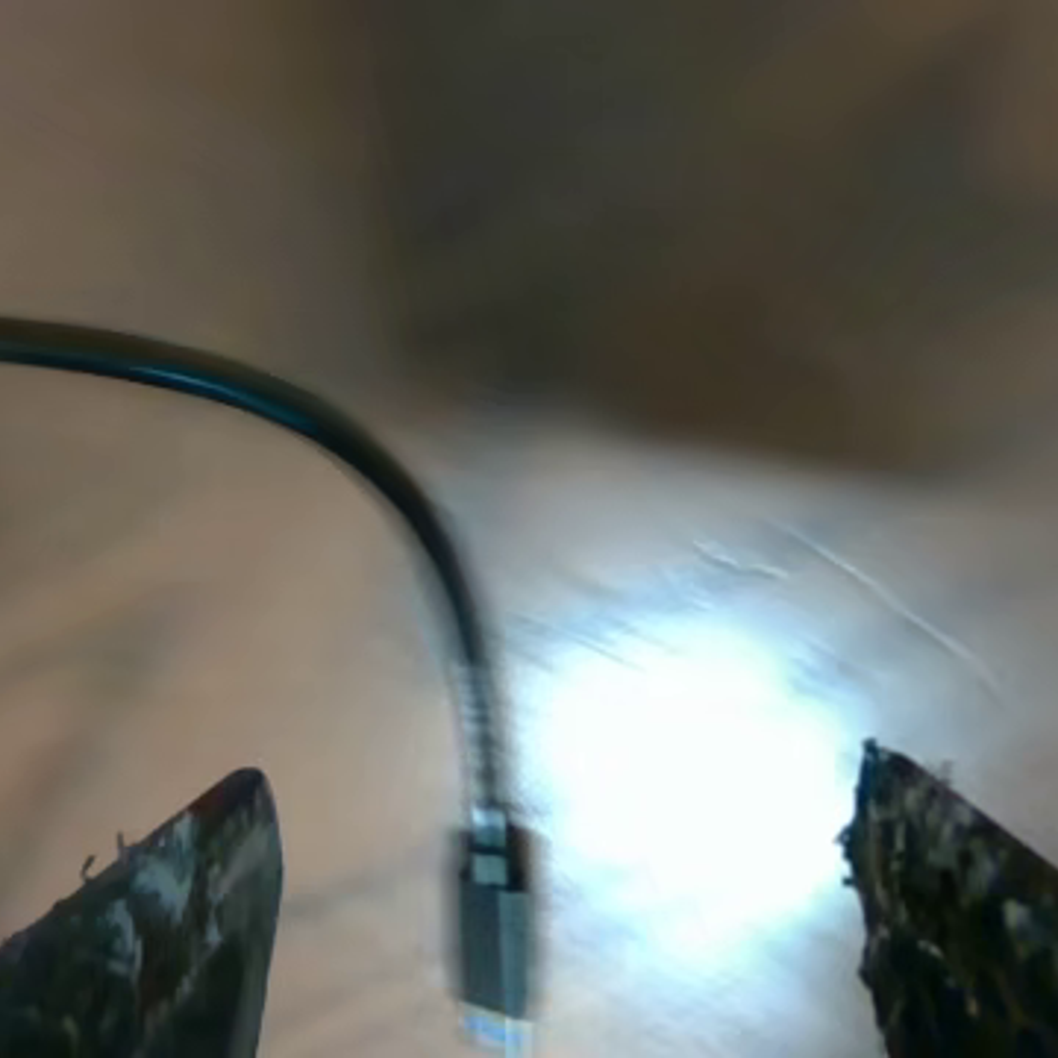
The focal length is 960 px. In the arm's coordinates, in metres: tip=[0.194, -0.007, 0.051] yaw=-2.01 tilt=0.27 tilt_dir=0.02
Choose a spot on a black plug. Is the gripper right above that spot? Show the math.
Black plug: pixel (498, 953)
Spot straight below the gripper: (593, 664)
Error right in the image ≈ -0.017 m
Error up in the image ≈ -0.057 m
Image right, in the arm's axes = (cos(yaw), sin(yaw)) = (cos(-2.01), sin(-2.01)) = (-0.425, -0.905)
Image up, in the arm's axes = (-sin(yaw), cos(yaw)) = (0.905, -0.425)
Move = error right × image right + error up × image up = -0.017 × (-0.425, -0.905) + (-0.057) × (0.905, -0.425) = (-0.044, 0.040) m
Goal = tip + move = (0.194, -0.007) + (-0.044, 0.040) = (0.150, 0.033) m
Length of the move = √((-0.044)² + 0.040²) = 0.059 m
Lined up (within 0.02 m)? 0.059 ≥ 0.02, so no
